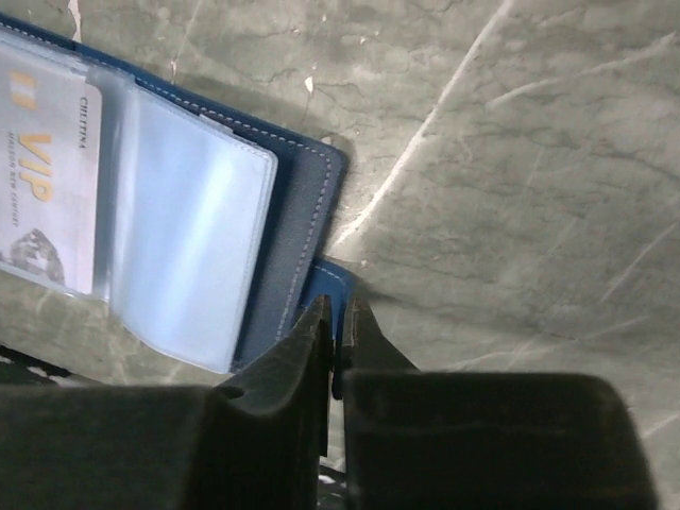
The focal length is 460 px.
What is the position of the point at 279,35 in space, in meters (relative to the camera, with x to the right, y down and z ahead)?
(-0.018, -0.066, 0.139)

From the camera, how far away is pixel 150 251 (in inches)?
6.74

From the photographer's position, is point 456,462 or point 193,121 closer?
point 456,462

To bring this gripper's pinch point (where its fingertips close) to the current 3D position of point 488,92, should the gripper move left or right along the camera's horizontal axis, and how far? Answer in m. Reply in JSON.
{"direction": "right", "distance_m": 0.041}

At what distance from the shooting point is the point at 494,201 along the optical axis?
140 mm

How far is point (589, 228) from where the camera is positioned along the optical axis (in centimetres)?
13.5

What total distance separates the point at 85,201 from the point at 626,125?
0.178m

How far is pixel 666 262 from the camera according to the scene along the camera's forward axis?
132 millimetres

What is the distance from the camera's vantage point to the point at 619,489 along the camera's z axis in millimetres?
28

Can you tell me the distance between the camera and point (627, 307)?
141mm

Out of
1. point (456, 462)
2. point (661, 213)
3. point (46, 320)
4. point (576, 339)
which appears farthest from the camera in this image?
point (46, 320)

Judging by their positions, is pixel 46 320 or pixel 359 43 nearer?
pixel 359 43

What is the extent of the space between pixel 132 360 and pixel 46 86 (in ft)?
0.409

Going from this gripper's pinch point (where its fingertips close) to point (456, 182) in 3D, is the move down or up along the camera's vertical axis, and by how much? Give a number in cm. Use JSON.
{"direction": "up", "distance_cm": 4.0}

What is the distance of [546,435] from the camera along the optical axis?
30 millimetres

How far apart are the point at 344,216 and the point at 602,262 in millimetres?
83

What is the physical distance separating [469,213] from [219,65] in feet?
0.303

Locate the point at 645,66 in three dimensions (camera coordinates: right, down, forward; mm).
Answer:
(79, -49, 114)

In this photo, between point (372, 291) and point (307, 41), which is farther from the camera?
point (372, 291)

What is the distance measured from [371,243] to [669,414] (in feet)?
0.387

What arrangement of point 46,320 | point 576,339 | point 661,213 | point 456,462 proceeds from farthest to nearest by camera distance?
point 46,320
point 576,339
point 661,213
point 456,462

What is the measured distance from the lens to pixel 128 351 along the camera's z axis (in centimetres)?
21.9

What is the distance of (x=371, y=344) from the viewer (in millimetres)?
100

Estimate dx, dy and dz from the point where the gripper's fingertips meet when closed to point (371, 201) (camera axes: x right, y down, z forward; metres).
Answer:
(0.009, -0.036, 0.002)

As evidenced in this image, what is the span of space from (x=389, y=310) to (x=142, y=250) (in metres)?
0.093

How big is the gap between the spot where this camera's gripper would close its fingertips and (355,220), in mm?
31

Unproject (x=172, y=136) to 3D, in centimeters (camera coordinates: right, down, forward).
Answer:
(-5.4, -3.8, 15.0)
